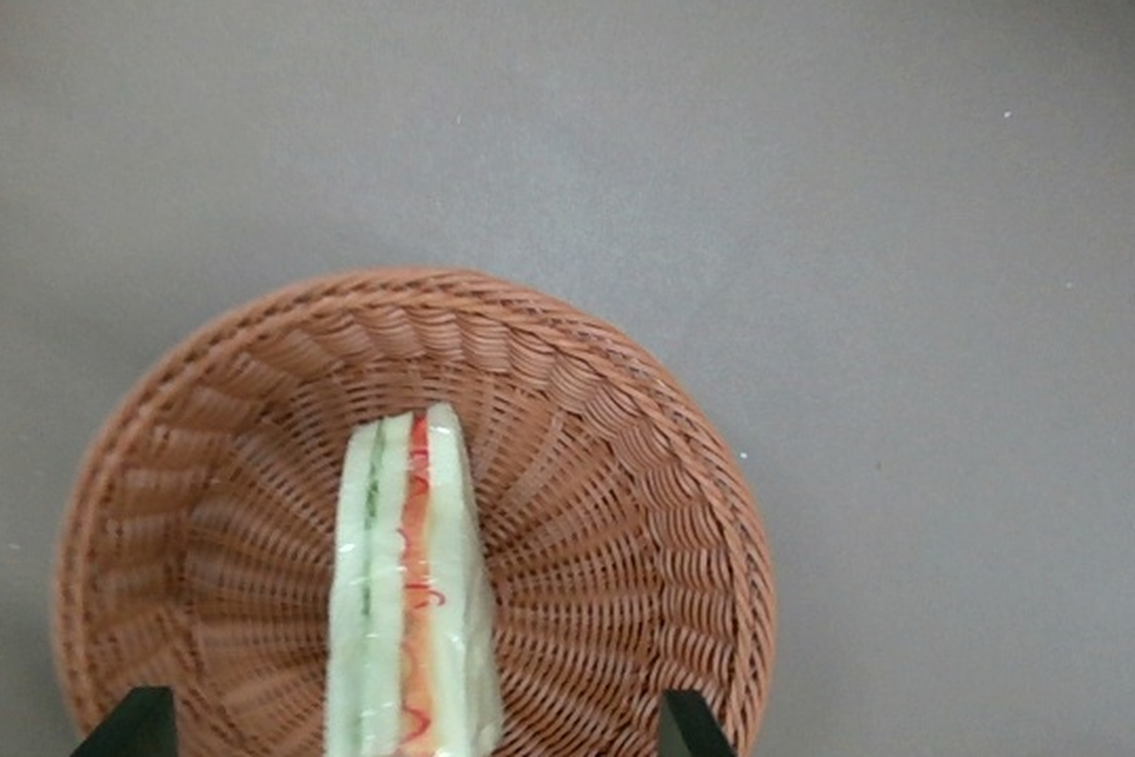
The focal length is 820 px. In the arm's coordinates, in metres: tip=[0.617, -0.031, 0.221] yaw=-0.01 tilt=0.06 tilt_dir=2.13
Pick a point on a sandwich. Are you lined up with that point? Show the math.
Sandwich: pixel (412, 618)
Spot straight below the gripper: (461, 536)
Error right in the image: about -0.016 m
Error up in the image: about -0.024 m
Image right, in the arm's axes = (cos(yaw), sin(yaw)) = (cos(-0.01), sin(-0.01)) = (1.000, -0.010)
Image up, in the arm's axes = (-sin(yaw), cos(yaw)) = (0.010, 1.000)
Move = error right * image right + error up * image up = -0.016 * (1.000, -0.010) + (-0.024) * (0.010, 1.000) = (-0.016, -0.024) m
New position = tip + move = (0.617, -0.031) + (-0.016, -0.024) = (0.601, -0.055) m
Distance to move = sqrt((-0.016)^2 + (-0.024)^2) = 0.029 m
Lined up (within 0.02 m)? 0.029 >= 0.02, so no
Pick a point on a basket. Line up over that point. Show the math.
Basket: pixel (646, 555)
Spot straight below the gripper: (461, 536)
Error right in the image: about 0.080 m
Error up in the image: about -0.025 m
Image right, in the arm's axes = (cos(yaw), sin(yaw)) = (cos(-0.01), sin(-0.01)) = (1.000, -0.010)
Image up, in the arm's axes = (-sin(yaw), cos(yaw)) = (0.010, 1.000)
Move = error right * image right + error up * image up = 0.080 * (1.000, -0.010) + (-0.025) * (0.010, 1.000) = (0.080, -0.026) m
New position = tip + move = (0.617, -0.031) + (0.080, -0.026) = (0.697, -0.057) m
Distance to move = sqrt(0.080^2 + (-0.026)^2) = 0.084 m
Already lined up (within 0.02 m)? 0.084 >= 0.02, so no
